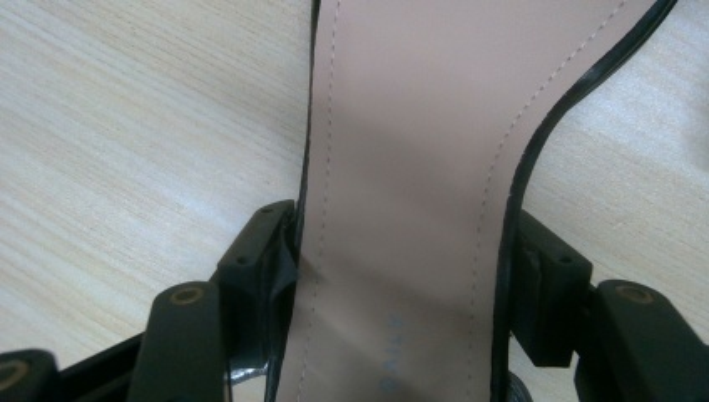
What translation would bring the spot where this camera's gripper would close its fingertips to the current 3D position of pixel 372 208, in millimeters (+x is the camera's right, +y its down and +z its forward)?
(-5, -5, -36)

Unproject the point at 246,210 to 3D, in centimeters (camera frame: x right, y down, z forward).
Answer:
(-3.5, 0.3, 12.0)

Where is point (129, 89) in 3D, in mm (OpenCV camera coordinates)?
(-73, -36, 117)

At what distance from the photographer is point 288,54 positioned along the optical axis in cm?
10.8

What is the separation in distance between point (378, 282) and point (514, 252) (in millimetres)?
30

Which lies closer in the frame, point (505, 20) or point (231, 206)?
point (505, 20)

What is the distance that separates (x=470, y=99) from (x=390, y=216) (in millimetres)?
29

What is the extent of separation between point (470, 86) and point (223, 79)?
7.6cm

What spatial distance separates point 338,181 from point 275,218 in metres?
0.019

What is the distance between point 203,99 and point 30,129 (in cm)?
6.6

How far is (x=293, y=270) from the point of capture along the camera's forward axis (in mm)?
80

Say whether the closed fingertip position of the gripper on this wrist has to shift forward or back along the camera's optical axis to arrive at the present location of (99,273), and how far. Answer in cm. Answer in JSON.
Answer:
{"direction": "forward", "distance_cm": 2.2}

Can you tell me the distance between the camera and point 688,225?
0.334 ft

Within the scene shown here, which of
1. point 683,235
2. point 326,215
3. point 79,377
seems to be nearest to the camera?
point 79,377

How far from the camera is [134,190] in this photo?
4.92 inches

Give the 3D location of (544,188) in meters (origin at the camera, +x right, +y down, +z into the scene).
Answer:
(0.055, -0.004, 0.105)

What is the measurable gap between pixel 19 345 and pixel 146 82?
12.2 cm

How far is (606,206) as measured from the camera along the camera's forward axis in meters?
0.104

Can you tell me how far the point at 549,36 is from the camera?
71 millimetres

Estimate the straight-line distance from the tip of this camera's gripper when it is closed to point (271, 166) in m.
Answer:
0.039

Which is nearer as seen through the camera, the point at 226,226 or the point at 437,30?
the point at 437,30

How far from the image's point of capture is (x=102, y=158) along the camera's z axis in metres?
0.124

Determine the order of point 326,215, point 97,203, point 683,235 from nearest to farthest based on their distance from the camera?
point 326,215
point 683,235
point 97,203

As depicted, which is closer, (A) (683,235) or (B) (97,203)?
(A) (683,235)

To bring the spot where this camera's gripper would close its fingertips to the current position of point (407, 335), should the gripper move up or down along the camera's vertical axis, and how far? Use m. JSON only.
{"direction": "down", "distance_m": 0.022}

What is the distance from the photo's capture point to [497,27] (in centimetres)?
7.3

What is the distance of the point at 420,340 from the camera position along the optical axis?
7.8 cm
